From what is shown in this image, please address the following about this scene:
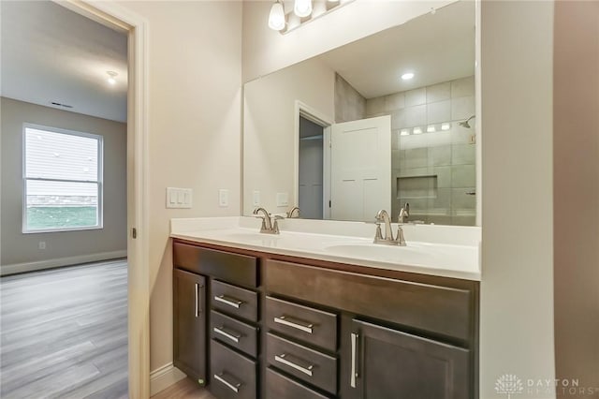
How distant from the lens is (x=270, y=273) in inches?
43.1

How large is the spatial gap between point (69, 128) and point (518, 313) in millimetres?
5885

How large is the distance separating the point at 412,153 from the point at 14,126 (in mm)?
5406

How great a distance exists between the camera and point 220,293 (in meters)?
1.29

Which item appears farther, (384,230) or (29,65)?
(29,65)

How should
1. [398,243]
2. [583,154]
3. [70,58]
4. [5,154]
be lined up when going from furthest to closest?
1. [5,154]
2. [70,58]
3. [398,243]
4. [583,154]

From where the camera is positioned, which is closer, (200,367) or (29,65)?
(200,367)

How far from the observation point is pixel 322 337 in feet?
3.07

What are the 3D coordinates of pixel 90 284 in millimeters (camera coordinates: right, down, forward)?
(-2674, 1083, 3377)

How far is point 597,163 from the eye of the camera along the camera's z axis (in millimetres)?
750

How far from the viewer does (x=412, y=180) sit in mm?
1350

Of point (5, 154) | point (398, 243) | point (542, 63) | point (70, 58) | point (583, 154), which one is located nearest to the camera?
point (542, 63)

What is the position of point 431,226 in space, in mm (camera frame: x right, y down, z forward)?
(629, 127, 1254)

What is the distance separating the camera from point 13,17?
210cm

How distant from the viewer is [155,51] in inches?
59.2

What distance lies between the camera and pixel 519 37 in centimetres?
59

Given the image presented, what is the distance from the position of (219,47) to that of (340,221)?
1.48 meters

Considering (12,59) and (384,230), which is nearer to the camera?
(384,230)

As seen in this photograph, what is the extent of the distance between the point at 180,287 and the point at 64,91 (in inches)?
150

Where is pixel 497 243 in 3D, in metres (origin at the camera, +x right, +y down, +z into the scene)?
(0.46, 0.10, 0.61)

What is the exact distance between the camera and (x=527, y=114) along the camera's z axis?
0.58m

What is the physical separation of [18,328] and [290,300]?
2.63m

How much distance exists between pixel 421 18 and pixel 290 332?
155 centimetres
